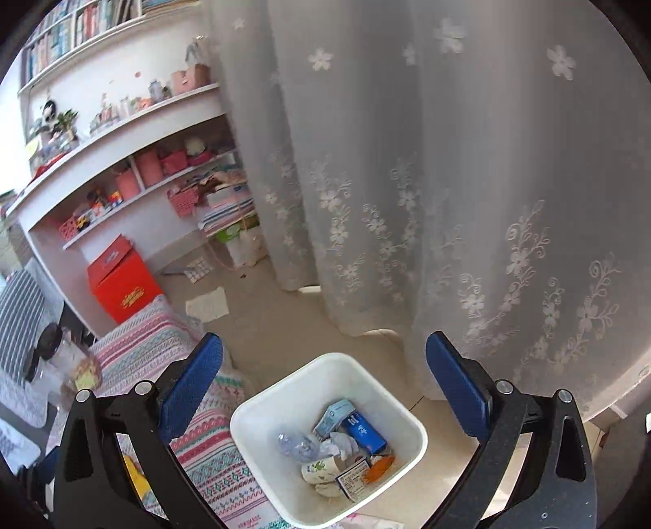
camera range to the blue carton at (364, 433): 43.4 centimetres
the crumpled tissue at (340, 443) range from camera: 42.3 centimetres
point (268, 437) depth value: 36.3 centimetres
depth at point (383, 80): 28.3 centimetres
